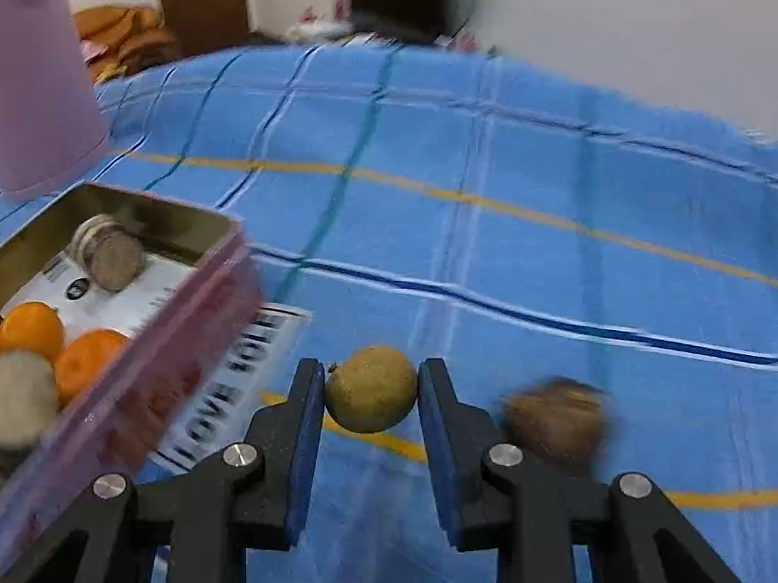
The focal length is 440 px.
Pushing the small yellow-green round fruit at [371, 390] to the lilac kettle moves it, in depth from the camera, farther
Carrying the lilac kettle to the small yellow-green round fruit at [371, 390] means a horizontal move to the right in the frame.
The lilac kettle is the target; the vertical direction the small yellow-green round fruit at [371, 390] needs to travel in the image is up.
